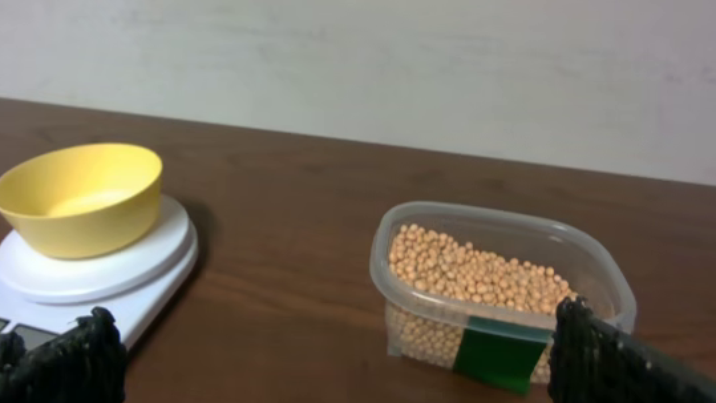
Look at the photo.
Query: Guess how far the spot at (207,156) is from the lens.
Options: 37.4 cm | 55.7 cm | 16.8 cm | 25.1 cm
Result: 55.7 cm
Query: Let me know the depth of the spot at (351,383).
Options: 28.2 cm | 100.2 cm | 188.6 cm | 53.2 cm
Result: 28.2 cm
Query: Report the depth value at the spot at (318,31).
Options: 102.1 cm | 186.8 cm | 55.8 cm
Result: 55.8 cm
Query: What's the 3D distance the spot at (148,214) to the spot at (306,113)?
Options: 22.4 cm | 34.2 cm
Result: 34.2 cm
